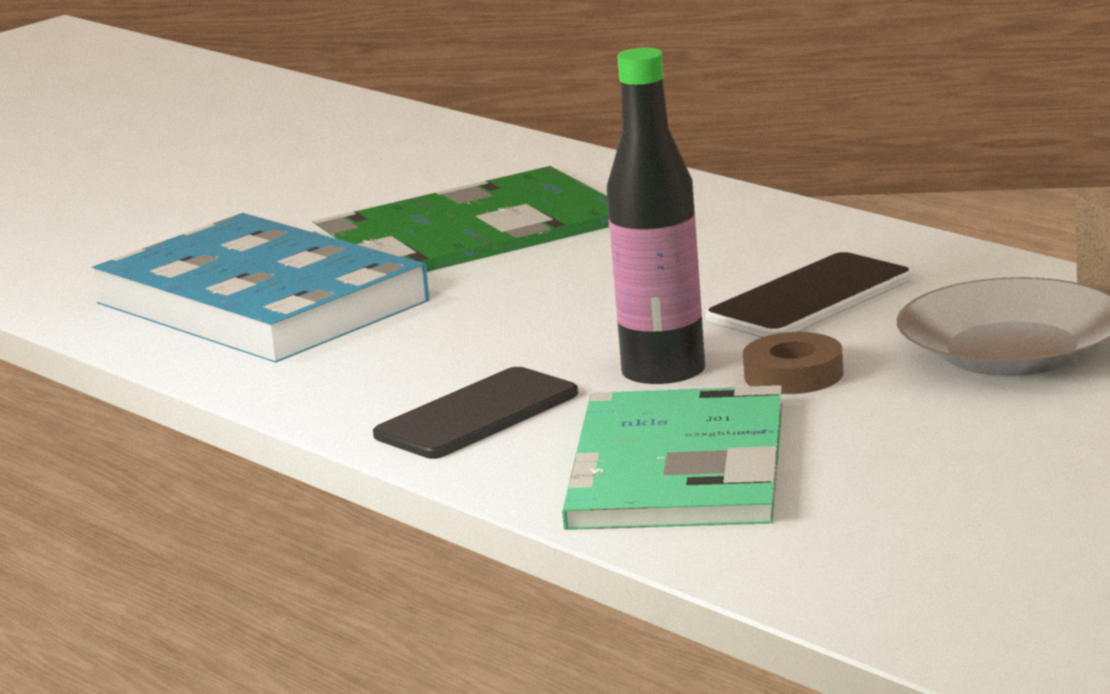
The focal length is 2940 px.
Input: If I'm looking through this camera, how far away is the plate at (1008, 324)? Give it in meters. Number only.
Output: 2.10
Input: From where this photo was taken, how far away is pixel (1108, 278)? Give it in meters. Number only.
Output: 2.10
Input: Depth of the phone at (808, 294) from the viewer? Give it in meters. Number only.
Output: 2.17
